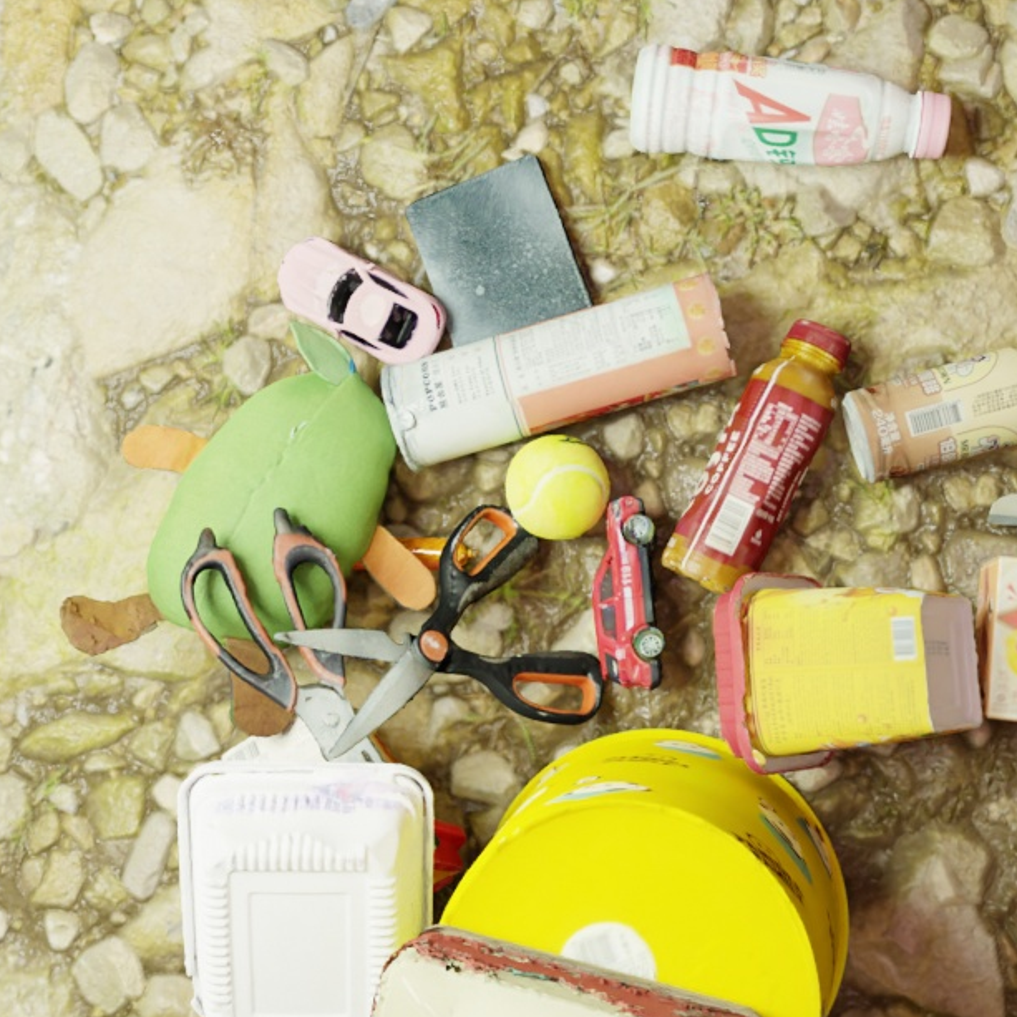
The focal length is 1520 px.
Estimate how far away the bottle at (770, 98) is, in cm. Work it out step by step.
Opposite edges: (632, 95), (950, 130)
True span across the line of sight ~ 20.2 cm
Span in the image = sqrt((950 - 632)**2 + (130 - 95)**2) = 320 px
Distance = focal length * true span / span in the image = 1520 * 20.2 / 320 = 96.0 cm
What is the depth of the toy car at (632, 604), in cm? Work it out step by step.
Opposite edges: (617, 498), (634, 687)
True span across the line of sight ~ 11.8 cm
Span in the image = sqrt((634 - 617)**2 + (687 - 498)**2) = 190 px
Distance = focal length * true span / span in the image = 1520 * 11.8 / 190 = 94.4 cm
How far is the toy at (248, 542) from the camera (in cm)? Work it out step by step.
Opposite edges: (81, 652), (379, 395)
True span across the line of sight ~ 24.3 cm
Span in the image = sqrt((379 - 81)**2 + (652 - 395)**2) = 394 px
Distance = focal length * true span / span in the image = 1520 * 24.3 / 394 = 93.7 cm
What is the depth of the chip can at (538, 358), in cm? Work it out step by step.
Opposite edges: (388, 422), (723, 324)
True span across the line of sight ~ 21.9 cm
Span in the image = sqrt((723 - 388)**2 + (422 - 324)**2) = 349 px
Distance = focal length * true span / span in the image = 1520 * 21.9 / 349 = 95.4 cm
